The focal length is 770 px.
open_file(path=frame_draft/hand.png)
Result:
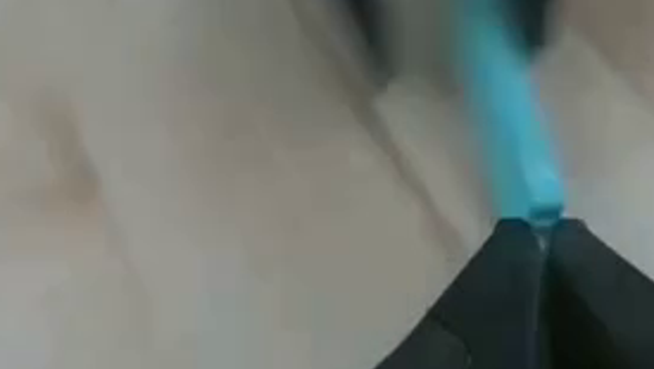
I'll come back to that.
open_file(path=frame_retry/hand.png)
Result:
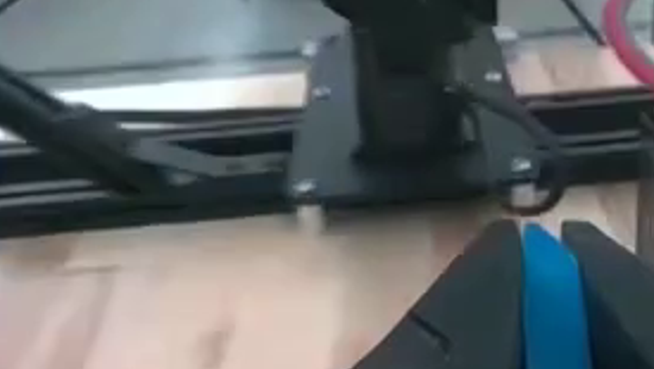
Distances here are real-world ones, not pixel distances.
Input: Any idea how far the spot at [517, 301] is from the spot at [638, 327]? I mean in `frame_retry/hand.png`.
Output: 0.013 meters.
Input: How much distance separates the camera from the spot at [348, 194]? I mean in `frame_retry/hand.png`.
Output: 0.381 meters.
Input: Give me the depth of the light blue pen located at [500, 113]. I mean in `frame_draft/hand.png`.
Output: 0.123 meters.
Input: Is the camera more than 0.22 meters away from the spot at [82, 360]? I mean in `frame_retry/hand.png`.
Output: Yes.
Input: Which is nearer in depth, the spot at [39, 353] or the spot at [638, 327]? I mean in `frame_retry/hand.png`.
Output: The spot at [638, 327].
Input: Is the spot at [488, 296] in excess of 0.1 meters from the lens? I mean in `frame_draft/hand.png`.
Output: No.
